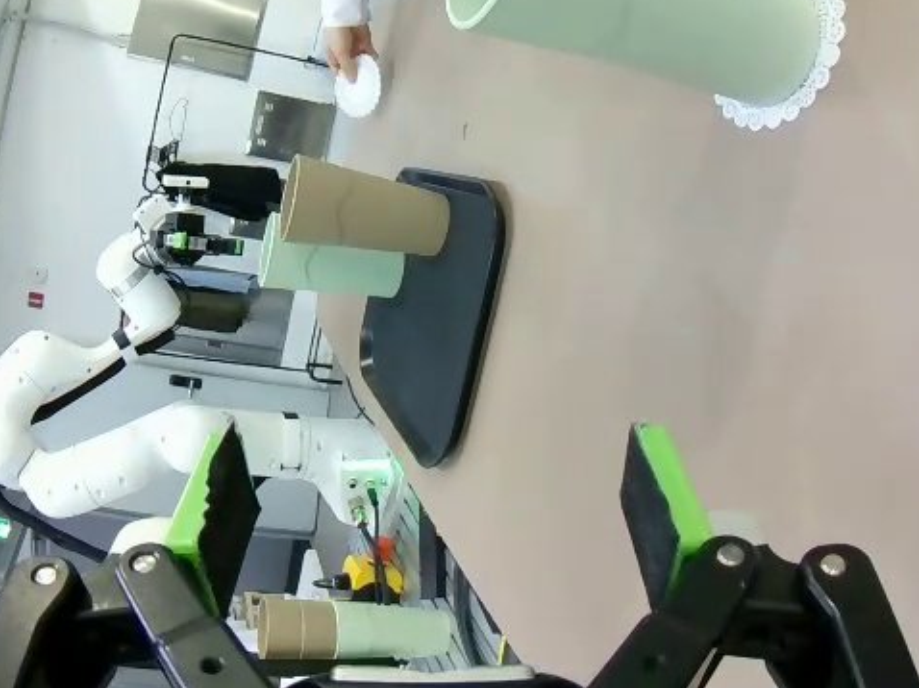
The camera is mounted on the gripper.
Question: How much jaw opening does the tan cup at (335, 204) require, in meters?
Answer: 0.068 metres

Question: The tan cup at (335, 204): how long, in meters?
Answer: 0.161 metres

